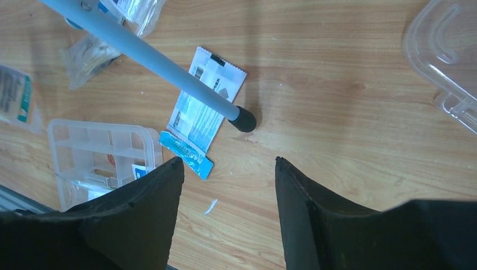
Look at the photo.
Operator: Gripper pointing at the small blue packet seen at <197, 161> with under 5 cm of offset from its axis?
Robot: No.
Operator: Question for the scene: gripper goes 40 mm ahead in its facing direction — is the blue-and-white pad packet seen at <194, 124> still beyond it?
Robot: Yes.
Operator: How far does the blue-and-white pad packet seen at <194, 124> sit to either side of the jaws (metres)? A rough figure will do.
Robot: About 0.04 m left.
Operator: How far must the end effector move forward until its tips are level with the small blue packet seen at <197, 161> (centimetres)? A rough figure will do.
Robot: 7 cm ahead.
